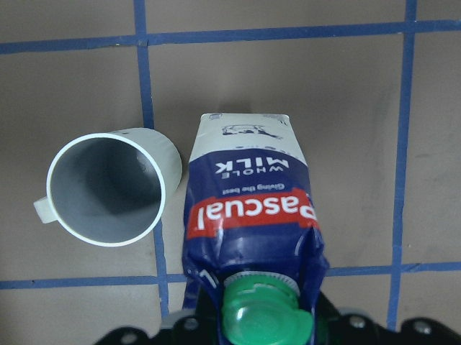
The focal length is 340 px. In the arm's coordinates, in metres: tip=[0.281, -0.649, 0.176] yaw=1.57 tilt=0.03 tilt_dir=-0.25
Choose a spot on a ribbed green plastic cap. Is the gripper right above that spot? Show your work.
Ribbed green plastic cap: at (263, 314)
Going straight down, the gripper lands at: (256, 292)
Error right in the picture ≈ 0.000 m
Error up in the picture ≈ 0.013 m, after correcting for the viewing angle (in raw pixels, the point is below the landing spot)
Picture right, in the arm's axes = (cos(yaw), sin(yaw)) = (cos(1.57), sin(1.57)) = (0.001, 1.000)
Picture up, in the arm's axes = (-sin(yaw), cos(yaw)) = (-1.000, 0.001)
Move = error right × picture right + error up × picture up = 0.000 × (0.001, 1.000) + 0.013 × (-1.000, 0.001) = (-0.013, 0.000) m
New position = tip + move = (0.281, -0.649) + (-0.013, 0.000) = (0.268, -0.649) m
Distance to move = √((-0.013)² + 0.000²) = 0.013 m
Lined up (within 0.02 m)? 0.013 < 0.02, so yes
